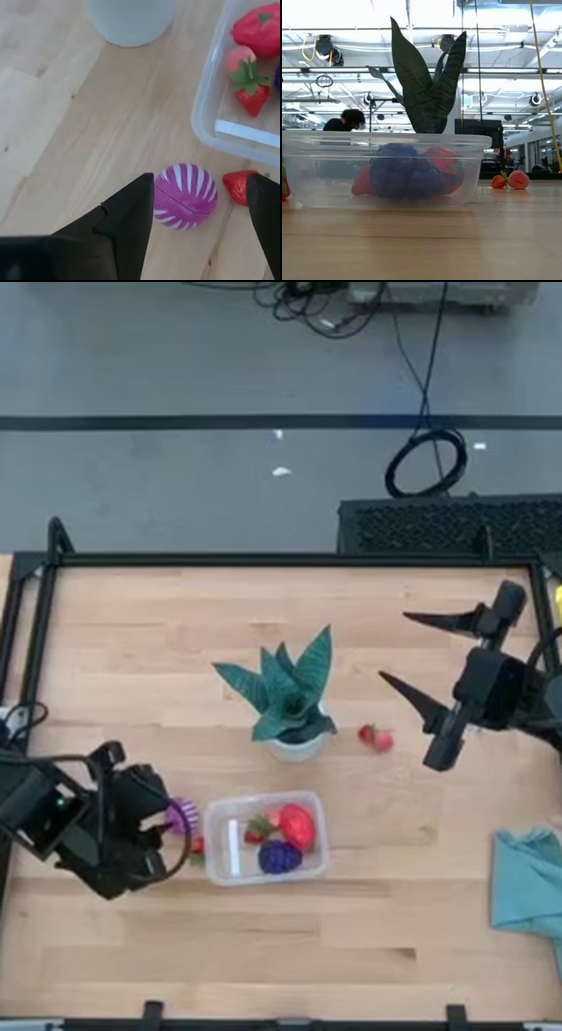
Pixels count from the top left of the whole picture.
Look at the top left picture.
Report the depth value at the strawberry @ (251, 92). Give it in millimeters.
209
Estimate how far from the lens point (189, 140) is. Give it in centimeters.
24.3
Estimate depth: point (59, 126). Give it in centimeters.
27.5
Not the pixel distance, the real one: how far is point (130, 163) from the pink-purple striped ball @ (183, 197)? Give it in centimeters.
7.7
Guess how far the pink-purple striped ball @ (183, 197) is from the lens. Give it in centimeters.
18.7
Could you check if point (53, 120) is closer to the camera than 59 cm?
Yep.
